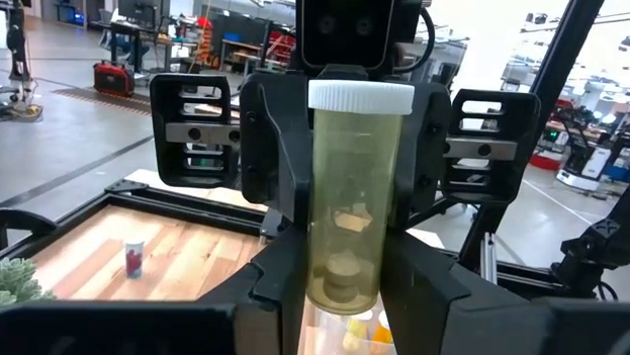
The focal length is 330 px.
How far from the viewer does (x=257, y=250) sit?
604 millimetres

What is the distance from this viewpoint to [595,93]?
4.663 m

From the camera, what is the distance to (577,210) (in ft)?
13.758

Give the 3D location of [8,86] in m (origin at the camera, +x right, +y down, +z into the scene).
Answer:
(-3.001, -0.891, 3.191)

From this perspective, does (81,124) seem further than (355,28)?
Yes

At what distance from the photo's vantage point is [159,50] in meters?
4.973

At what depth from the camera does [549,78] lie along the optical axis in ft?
1.725

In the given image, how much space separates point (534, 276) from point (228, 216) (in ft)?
2.178

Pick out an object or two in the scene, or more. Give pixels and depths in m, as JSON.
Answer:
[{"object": "amber bottle", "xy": [354, 199], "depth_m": 0.085}]

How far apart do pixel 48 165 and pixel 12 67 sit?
5.439 ft

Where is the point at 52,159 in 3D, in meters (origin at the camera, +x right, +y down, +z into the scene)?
(-2.060, -0.142, 2.542)

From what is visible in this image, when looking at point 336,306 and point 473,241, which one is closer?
point 336,306

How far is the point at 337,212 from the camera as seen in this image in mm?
86

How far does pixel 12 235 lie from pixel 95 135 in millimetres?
3238

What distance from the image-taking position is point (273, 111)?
5.00 inches

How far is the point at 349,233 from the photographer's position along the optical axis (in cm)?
8.7

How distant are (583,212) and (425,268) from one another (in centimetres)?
535.1

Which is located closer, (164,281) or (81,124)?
(164,281)
